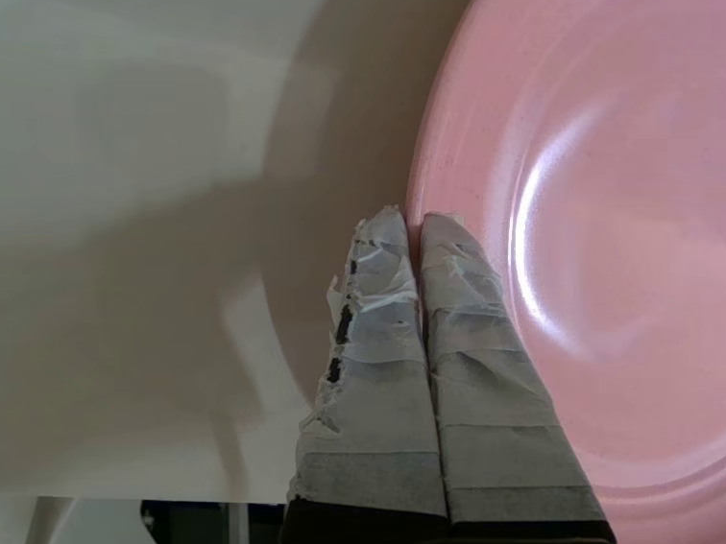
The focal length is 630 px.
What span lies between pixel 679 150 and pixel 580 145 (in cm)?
3.6

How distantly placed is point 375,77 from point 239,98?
33 millimetres

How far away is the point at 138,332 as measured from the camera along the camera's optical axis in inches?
5.81

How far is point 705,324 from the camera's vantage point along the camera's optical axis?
21.1 cm

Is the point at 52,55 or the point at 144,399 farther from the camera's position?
the point at 144,399

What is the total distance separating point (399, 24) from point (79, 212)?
0.086 meters

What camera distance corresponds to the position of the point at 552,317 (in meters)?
0.192

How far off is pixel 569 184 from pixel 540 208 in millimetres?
12

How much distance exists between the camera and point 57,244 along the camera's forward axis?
0.137 m

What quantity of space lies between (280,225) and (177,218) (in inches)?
0.96

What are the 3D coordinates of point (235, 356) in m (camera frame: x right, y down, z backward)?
(-0.032, 0.021, -0.157)

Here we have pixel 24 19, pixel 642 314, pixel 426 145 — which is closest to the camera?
pixel 24 19

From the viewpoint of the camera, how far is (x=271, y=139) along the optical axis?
0.147m

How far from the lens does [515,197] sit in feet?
0.583

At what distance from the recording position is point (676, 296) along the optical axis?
8.09 inches

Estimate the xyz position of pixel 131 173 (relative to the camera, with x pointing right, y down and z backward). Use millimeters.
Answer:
(-52, -22, -139)

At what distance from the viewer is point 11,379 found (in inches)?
5.53

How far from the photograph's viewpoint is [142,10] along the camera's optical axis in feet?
0.433

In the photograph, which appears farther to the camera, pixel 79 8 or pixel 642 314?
pixel 642 314

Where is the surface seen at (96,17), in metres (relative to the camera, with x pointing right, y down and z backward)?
(-0.056, -0.053, -0.129)

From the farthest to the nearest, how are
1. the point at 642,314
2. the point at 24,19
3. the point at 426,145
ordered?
the point at 642,314, the point at 426,145, the point at 24,19

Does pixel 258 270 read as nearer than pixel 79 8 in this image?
No

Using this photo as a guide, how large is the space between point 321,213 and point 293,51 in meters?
0.039
